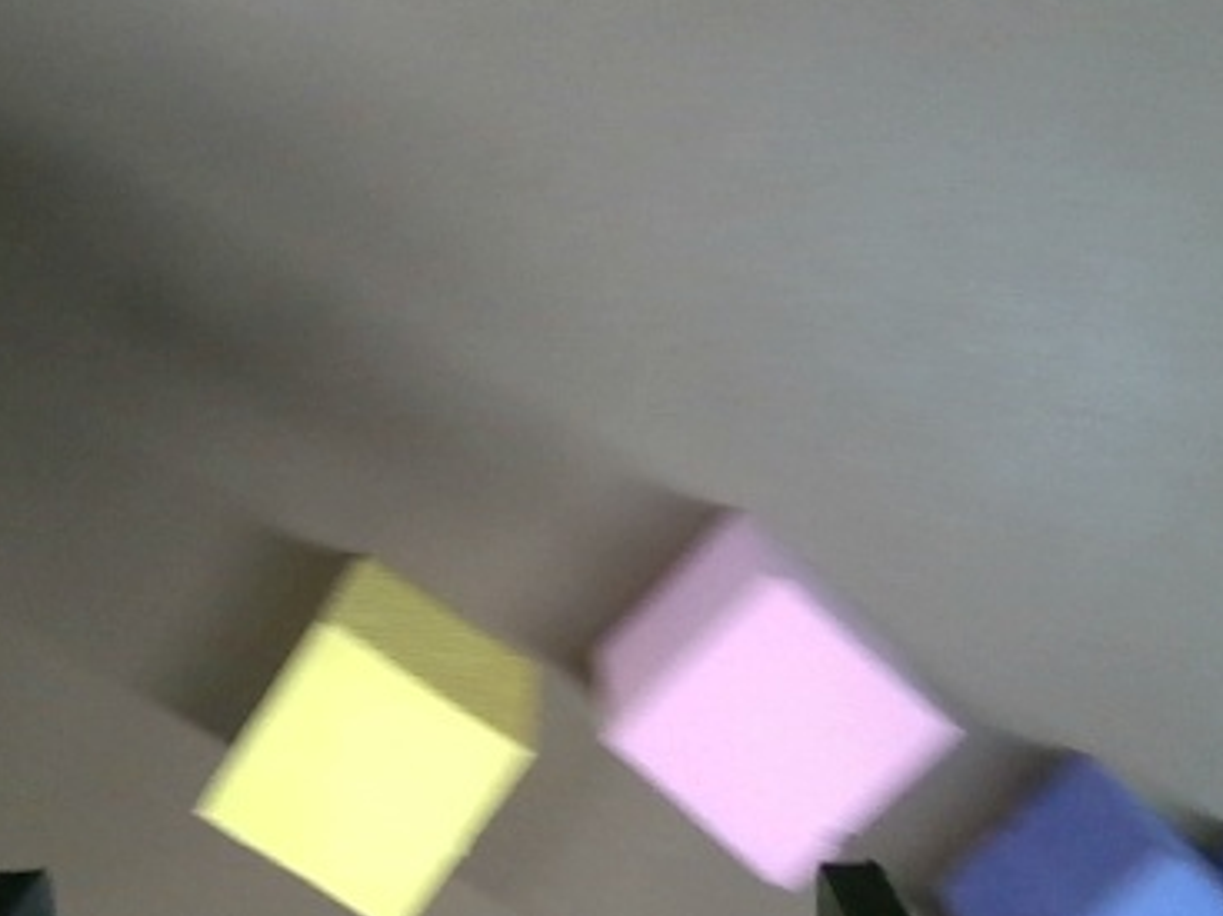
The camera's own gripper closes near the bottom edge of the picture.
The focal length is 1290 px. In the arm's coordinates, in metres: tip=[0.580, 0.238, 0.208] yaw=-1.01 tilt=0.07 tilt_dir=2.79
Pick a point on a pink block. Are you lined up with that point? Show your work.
Pink block: at (778, 701)
Spot straight below the gripper: (522, 501)
Offset right in the image ≈ 0.064 m
Offset up in the image ≈ -0.034 m
Image right, in the arm's axes = (cos(yaw), sin(yaw)) = (cos(-1.01), sin(-1.01)) = (0.532, -0.847)
Image up, in the arm's axes = (-sin(yaw), cos(yaw)) = (0.847, 0.532)
Move = offset right × image right + offset up × image up = 0.064 × (0.532, -0.847) + (-0.034) × (0.847, 0.532) = (0.005, -0.072) m
New position = tip + move = (0.580, 0.238) + (0.005, -0.072) = (0.585, 0.166) m
Length of the move = √(0.005² + (-0.072)²) = 0.072 m
Lined up (within 0.02 m)? 0.072 ≥ 0.02, so no
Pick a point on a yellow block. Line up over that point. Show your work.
Yellow block: at (374, 741)
Spot straight below the gripper: (522, 501)
Offset right in the image ≈ -0.035 m
Offset up in the image ≈ -0.046 m
Image right, in the arm's axes = (cos(yaw), sin(yaw)) = (cos(-1.01), sin(-1.01)) = (0.532, -0.847)
Image up, in the arm's axes = (-sin(yaw), cos(yaw)) = (0.847, 0.532)
Move = offset right × image right + offset up × image up = -0.035 × (0.532, -0.847) + (-0.046) × (0.847, 0.532) = (-0.058, 0.005) m
New position = tip + move = (0.580, 0.238) + (-0.058, 0.005) = (0.522, 0.243) m
Length of the move = √((-0.058)² + 0.005²) = 0.058 m
Lined up to begin with (within 0.02 m)? 0.058 ≥ 0.02, so no
